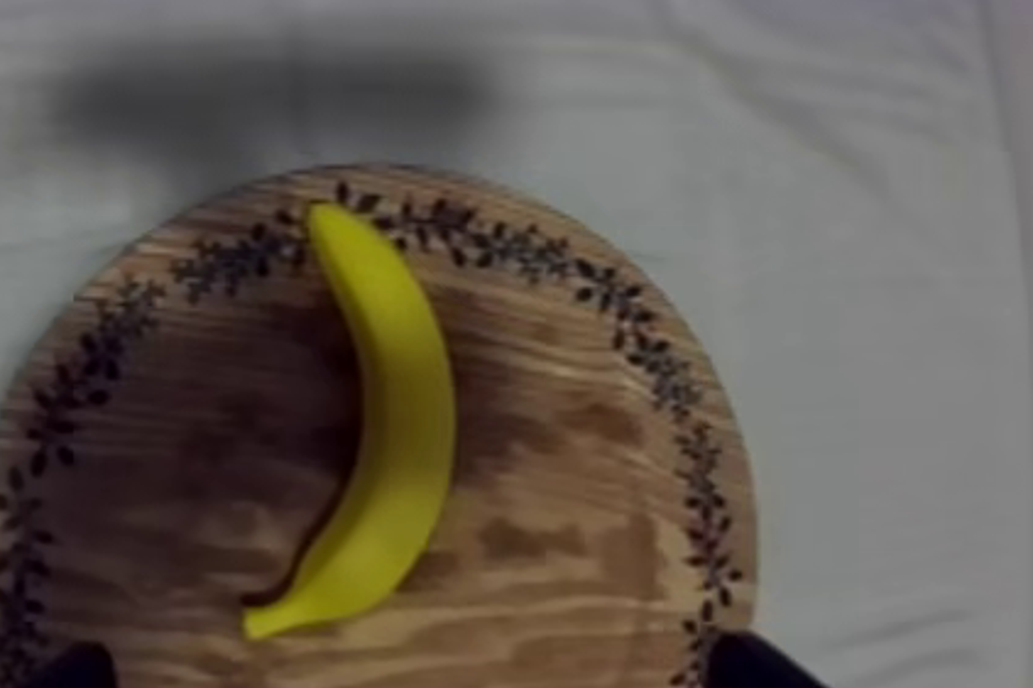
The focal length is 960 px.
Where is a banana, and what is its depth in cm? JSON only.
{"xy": [363, 552], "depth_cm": 31.6}
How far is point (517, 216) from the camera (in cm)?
34.2
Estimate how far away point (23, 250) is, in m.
0.298
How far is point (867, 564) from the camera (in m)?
0.414
